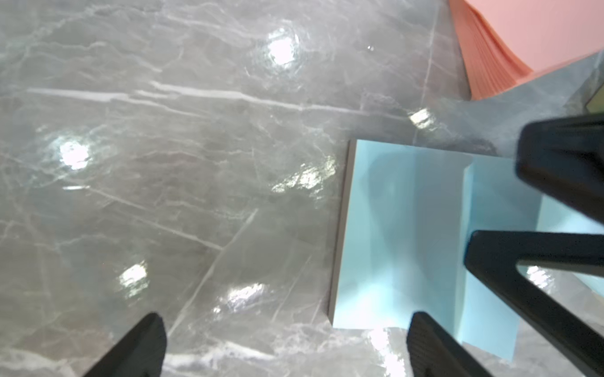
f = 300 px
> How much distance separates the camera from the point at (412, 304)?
13.9 cm.
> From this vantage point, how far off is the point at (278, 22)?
11.2 cm.
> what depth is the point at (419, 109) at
13.3 cm.
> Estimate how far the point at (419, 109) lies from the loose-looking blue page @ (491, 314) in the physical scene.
8.6 cm.
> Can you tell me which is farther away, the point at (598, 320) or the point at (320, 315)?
The point at (598, 320).
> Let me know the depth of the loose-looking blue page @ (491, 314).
13.3 cm.
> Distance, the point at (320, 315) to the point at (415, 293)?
4.3 cm.
